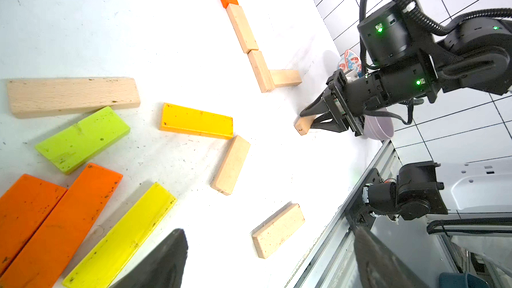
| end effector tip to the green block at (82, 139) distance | 187mm |
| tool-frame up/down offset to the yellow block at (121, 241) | down by 72mm |
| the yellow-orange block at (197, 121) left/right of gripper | left |
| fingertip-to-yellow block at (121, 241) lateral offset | left by 127mm |
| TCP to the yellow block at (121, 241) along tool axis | 47mm |
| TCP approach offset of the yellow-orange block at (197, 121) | 160mm |
